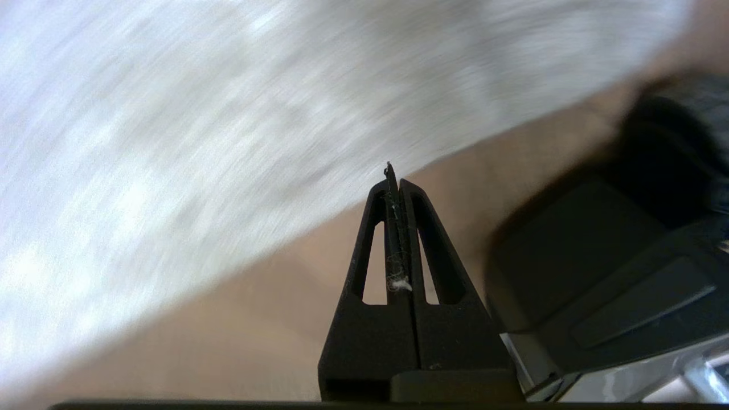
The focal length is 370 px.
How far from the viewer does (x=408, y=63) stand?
31.0 cm

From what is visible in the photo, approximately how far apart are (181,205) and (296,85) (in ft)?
0.547

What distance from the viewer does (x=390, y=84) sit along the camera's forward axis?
1.051ft

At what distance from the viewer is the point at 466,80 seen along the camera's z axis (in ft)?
1.097

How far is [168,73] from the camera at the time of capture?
0.265 meters

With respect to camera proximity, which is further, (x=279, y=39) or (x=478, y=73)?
(x=478, y=73)

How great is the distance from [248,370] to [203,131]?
55.4 centimetres

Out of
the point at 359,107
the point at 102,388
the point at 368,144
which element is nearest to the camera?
the point at 359,107

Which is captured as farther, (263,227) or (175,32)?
(263,227)

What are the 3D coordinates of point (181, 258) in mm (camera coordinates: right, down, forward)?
(-208, 52, 416)

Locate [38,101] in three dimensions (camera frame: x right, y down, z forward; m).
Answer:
(-0.228, -0.077, 0.255)

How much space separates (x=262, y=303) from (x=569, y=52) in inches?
19.09

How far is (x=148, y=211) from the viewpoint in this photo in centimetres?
35.3

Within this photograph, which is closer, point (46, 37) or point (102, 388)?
point (46, 37)

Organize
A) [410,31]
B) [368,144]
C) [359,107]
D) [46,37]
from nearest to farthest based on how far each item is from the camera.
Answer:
[46,37]
[410,31]
[359,107]
[368,144]

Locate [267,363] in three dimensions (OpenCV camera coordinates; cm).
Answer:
(-18.8, 28.9, 70.7)

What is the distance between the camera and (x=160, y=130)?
0.970 feet

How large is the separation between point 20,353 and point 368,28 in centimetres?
59.1

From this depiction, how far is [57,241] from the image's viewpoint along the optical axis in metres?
0.349

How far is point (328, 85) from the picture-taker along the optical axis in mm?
306

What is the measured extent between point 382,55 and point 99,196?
276mm

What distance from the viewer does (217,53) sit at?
0.868ft

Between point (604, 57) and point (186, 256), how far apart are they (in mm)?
478
